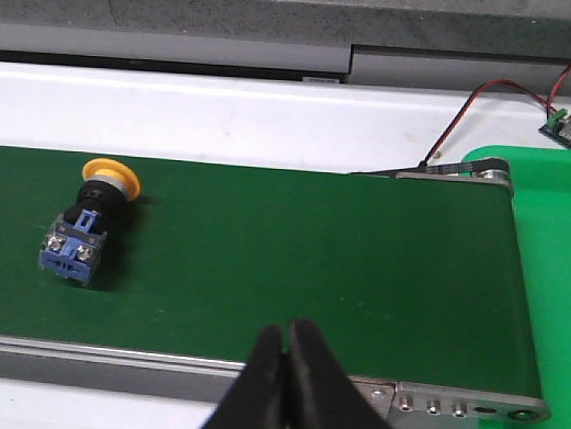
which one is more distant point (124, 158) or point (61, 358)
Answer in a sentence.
Point (124, 158) lies farther out.

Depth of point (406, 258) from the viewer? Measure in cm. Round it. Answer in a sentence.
I'd estimate 34 centimeters.

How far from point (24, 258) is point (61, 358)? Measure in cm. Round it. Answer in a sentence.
They're about 7 centimeters apart.

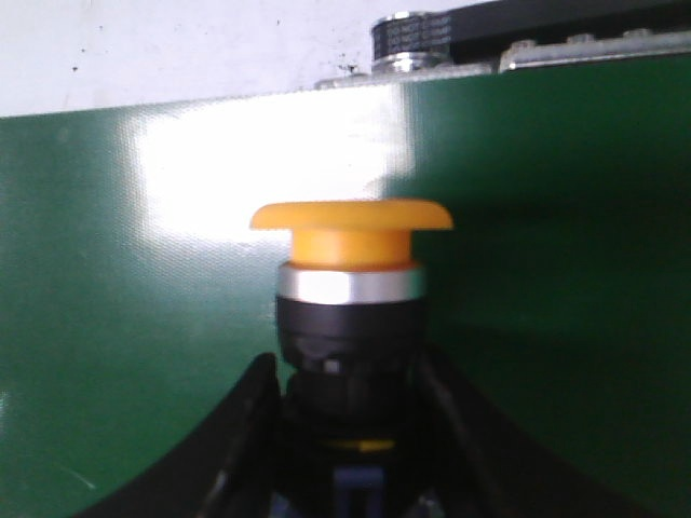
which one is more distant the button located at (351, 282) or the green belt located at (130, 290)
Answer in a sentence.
The green belt lies farther out.

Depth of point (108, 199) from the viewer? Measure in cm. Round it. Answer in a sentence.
I'd estimate 17 centimeters.

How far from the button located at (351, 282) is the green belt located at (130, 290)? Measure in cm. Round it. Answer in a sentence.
They're about 10 centimeters apart.

